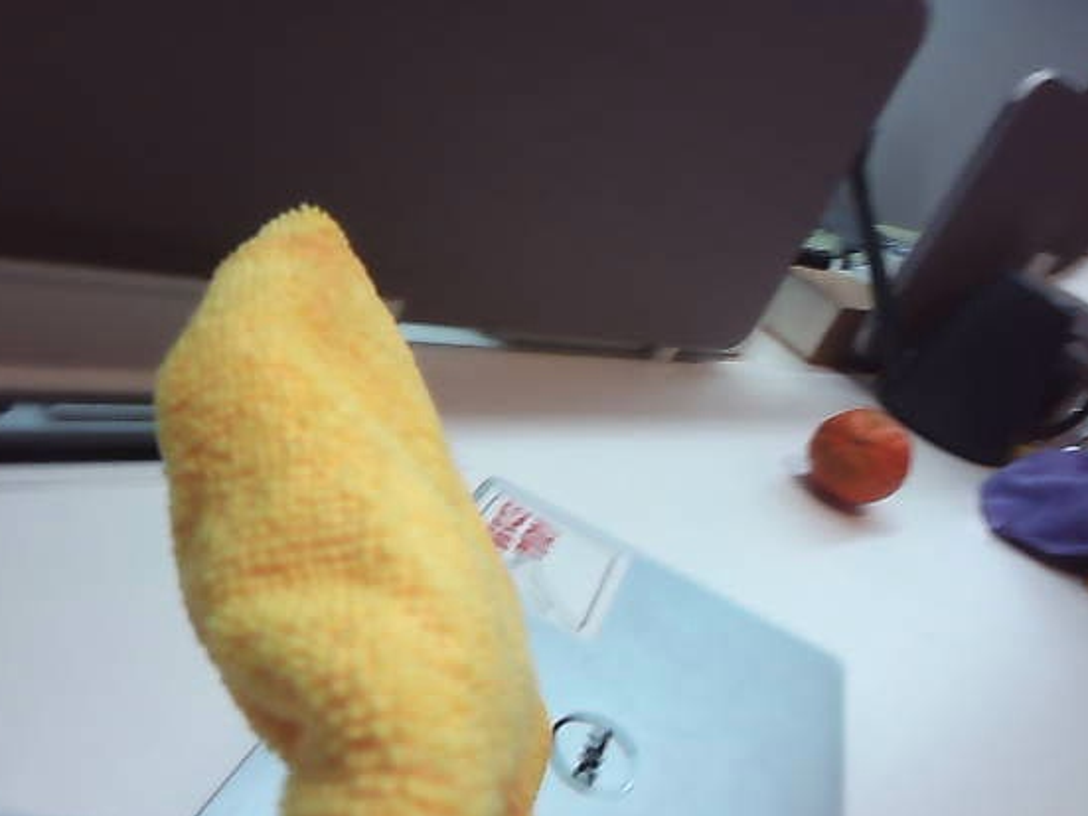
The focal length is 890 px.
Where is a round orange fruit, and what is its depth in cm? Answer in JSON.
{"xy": [859, 449], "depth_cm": 68.9}
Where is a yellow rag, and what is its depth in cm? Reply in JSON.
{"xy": [352, 597], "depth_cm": 11.1}
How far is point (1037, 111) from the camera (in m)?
0.888
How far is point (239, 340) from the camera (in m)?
0.117
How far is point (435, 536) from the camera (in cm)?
12.0
